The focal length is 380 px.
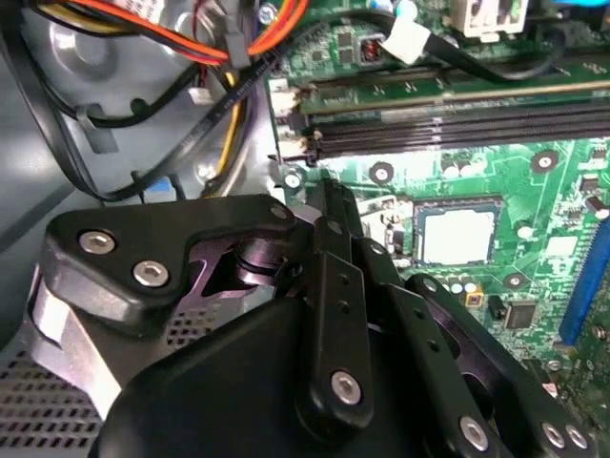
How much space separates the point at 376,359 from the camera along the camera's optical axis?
8.3cm

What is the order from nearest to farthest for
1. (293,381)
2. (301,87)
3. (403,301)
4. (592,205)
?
(293,381), (403,301), (301,87), (592,205)

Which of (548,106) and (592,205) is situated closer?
(548,106)

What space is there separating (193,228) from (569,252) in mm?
205

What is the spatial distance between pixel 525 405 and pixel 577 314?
0.566ft

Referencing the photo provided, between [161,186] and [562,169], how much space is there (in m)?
0.203

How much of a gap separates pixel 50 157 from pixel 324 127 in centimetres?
13.4

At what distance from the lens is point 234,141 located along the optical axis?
0.555ft

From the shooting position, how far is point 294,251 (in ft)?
0.374

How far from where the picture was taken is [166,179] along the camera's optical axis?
0.674 ft

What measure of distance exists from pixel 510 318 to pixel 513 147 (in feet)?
0.377

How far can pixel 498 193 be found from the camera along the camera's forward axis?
7.33 inches

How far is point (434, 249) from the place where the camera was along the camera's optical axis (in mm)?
201

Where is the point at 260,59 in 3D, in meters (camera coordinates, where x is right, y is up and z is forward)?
(-0.017, 0.064, 0.145)

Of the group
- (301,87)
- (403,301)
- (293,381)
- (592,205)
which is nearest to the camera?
(293,381)

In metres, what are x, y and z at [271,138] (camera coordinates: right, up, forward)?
(-0.016, 0.044, 0.189)

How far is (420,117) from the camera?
163 mm

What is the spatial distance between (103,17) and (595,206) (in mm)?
233

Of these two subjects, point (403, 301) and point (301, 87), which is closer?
point (403, 301)

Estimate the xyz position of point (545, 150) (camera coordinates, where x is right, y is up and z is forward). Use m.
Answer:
(0.111, 0.035, 0.172)

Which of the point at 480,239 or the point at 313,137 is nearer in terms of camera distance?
the point at 313,137

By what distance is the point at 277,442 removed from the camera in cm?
5.7

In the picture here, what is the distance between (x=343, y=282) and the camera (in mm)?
93
